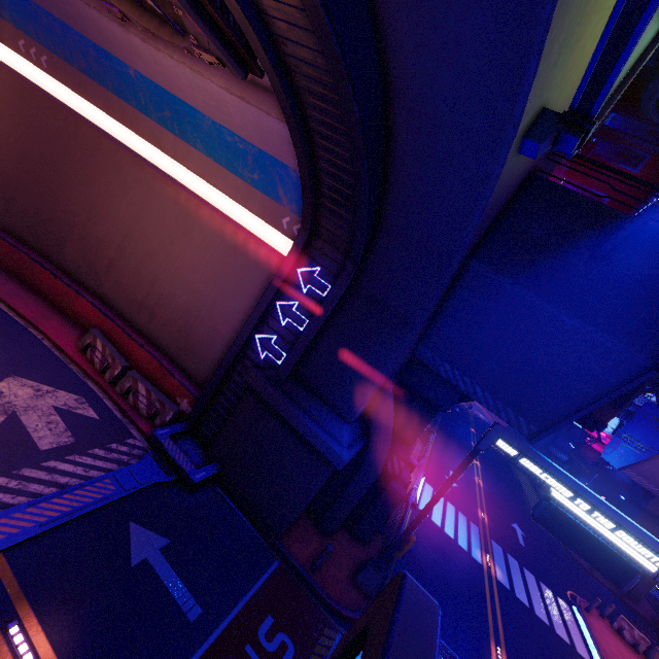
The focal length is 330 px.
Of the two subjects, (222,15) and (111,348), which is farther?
(111,348)

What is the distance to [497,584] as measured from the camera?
54.4 feet

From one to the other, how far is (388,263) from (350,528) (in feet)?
34.9

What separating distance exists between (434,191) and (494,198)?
128cm

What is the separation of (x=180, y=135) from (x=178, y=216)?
3.03 m

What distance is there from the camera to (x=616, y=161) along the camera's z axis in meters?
58.1

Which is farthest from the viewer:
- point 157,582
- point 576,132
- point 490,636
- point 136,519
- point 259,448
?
point 490,636

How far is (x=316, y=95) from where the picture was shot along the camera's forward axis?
6871mm

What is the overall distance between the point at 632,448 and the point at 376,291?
29413mm

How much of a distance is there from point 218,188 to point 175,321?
18.8ft

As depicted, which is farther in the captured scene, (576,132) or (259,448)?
(259,448)

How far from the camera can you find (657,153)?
5578 centimetres

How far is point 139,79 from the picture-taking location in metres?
12.1

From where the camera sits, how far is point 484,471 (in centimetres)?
3228

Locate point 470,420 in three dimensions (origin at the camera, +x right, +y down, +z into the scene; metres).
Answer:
(21.87, 14.18, 51.28)

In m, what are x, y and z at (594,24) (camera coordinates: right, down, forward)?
(3.97, -4.57, 4.93)

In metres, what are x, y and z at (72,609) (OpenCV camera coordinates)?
(-5.26, 5.72, 6.74)

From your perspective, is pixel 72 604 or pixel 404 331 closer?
pixel 72 604

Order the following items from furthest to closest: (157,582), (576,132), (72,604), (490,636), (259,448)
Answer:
(490,636), (259,448), (157,582), (72,604), (576,132)

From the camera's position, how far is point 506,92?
184 inches

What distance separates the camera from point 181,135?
12750 millimetres

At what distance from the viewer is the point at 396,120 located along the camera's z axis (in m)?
6.69

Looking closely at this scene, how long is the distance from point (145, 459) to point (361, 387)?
740 centimetres
